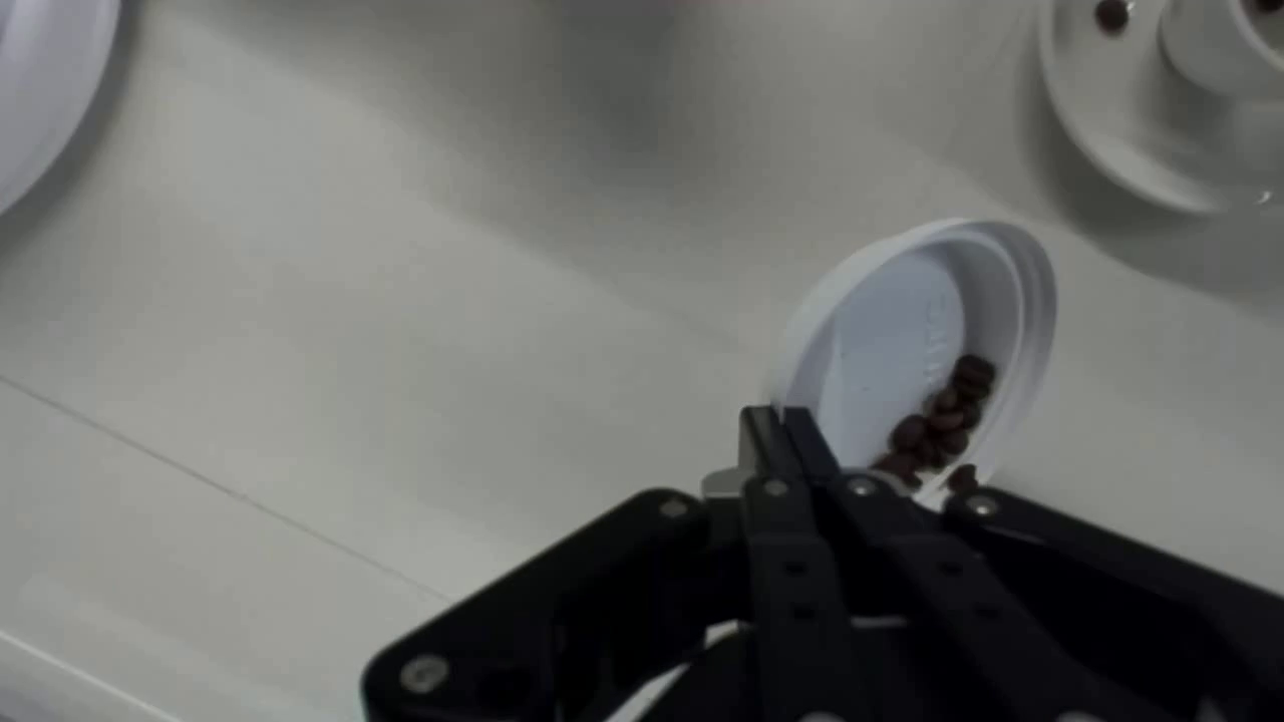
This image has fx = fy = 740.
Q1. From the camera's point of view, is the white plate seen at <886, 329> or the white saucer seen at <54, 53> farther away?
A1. the white saucer

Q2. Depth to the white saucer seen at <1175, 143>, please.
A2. about 9.1 inches

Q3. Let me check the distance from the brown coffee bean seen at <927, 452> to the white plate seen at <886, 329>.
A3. about 1.5 inches

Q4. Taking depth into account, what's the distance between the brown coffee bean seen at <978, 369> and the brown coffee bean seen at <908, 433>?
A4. about 1.0 inches

